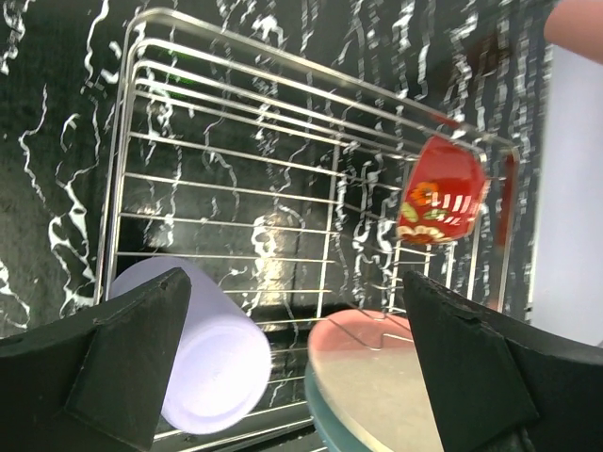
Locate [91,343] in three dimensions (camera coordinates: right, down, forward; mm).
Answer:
(-45, 24, 78)

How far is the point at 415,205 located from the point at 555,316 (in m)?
0.597

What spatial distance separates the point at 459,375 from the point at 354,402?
0.680 ft

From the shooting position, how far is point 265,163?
358mm

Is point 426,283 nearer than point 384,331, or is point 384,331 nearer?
point 426,283

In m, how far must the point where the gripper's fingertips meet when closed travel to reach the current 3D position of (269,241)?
0.221

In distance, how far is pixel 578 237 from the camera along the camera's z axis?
70.2 cm

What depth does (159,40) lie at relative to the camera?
0.296 metres

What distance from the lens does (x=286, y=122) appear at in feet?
1.207

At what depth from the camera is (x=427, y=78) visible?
479mm

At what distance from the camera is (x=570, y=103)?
71.6 cm

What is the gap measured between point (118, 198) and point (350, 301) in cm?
27.3

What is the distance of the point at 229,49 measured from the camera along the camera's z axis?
32.9 centimetres

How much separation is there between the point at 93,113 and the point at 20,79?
47 millimetres

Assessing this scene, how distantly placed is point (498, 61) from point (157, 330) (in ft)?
2.121

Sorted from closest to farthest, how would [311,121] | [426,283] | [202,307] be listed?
[426,283], [202,307], [311,121]

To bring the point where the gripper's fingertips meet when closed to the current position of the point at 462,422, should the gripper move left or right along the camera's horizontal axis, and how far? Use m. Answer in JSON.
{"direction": "right", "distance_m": 0.044}

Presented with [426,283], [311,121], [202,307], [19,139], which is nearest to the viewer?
[426,283]

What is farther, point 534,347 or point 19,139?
point 19,139

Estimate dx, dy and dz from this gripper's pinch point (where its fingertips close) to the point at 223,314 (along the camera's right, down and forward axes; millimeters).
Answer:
(-38, 23, 34)

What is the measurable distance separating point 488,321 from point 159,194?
0.277 meters

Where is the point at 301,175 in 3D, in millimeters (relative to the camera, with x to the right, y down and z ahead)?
(-1, -56, 383)

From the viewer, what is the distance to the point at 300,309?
1.298 ft

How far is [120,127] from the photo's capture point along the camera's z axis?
0.285 metres

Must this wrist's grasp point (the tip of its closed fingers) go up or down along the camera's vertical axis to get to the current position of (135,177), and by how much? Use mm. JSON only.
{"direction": "up", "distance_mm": 61}

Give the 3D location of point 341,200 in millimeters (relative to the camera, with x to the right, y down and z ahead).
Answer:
(44, -33, 415)
